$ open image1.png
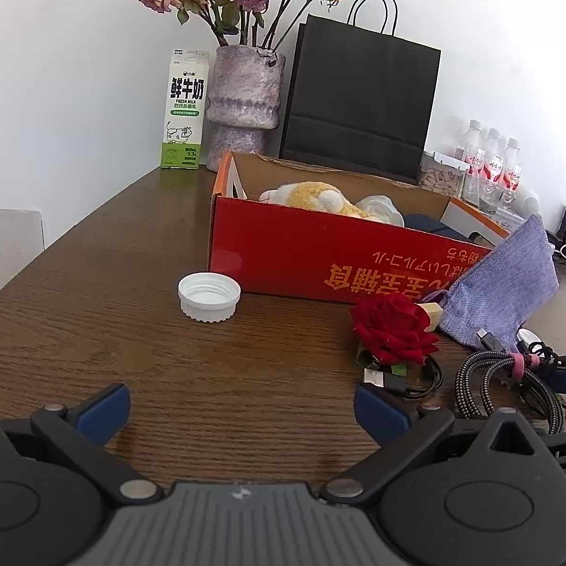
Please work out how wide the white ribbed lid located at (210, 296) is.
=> 4.0 centimetres, roughly.
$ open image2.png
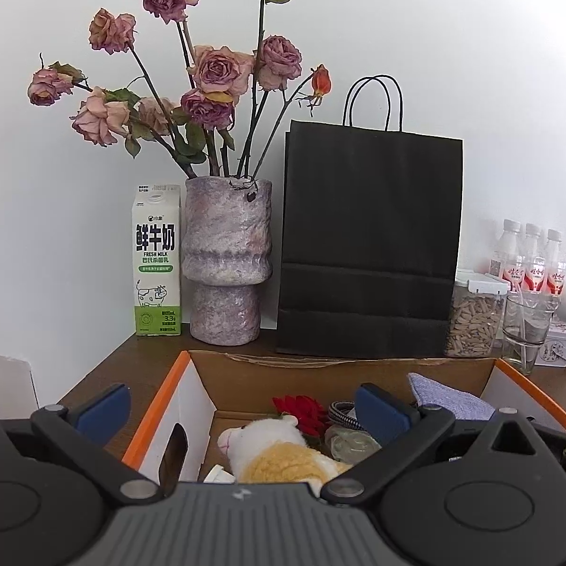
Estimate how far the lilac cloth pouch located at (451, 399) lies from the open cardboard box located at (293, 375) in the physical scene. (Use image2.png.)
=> I'd say 14.8 centimetres.
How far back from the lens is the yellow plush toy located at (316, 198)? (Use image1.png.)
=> Depth: 29.5 centimetres.
